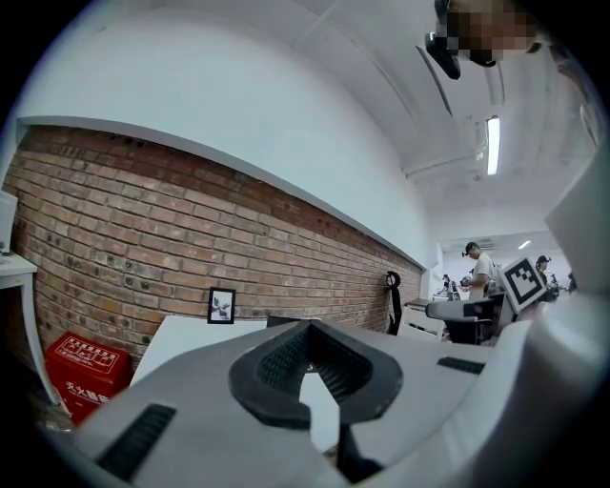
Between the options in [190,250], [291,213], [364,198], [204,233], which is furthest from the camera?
[364,198]

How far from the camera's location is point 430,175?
2110 mm

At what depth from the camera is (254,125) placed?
0.545 meters

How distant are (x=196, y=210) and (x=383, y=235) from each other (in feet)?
4.410

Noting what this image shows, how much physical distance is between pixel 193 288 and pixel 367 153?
1.635m

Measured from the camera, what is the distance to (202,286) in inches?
20.34

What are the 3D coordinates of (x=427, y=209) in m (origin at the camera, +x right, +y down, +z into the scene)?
(3.075, -0.923, 2.965)

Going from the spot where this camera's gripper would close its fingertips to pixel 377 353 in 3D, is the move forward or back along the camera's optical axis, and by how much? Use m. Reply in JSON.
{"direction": "back", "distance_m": 0.055}

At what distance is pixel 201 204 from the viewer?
536mm

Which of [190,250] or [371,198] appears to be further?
[371,198]

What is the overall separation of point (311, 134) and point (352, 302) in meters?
1.231

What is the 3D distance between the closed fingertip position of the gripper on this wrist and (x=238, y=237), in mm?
616

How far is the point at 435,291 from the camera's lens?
3.110 metres

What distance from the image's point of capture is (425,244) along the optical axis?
8.133ft

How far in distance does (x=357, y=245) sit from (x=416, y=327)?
0.786m

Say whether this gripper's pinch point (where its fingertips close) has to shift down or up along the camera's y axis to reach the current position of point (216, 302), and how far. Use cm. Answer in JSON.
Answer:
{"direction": "down", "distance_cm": 18.5}

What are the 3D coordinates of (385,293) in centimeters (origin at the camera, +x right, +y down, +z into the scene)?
(88.8, 53.6, 145.4)

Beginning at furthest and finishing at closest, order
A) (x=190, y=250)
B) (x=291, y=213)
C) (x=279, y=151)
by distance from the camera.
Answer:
(x=291, y=213) → (x=279, y=151) → (x=190, y=250)

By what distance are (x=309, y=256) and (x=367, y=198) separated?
68.1cm

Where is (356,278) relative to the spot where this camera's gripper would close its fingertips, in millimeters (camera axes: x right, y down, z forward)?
(409, 222, 1024)

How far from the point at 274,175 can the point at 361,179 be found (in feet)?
2.493

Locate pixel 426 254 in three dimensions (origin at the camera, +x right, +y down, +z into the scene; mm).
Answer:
(2530, 180, 2514)

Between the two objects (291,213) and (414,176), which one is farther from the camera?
(414,176)

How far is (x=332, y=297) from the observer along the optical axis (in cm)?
94.9

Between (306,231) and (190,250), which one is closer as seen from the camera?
(190,250)

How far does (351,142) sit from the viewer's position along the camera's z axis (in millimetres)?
1025

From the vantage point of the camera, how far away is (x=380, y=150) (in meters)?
1.415
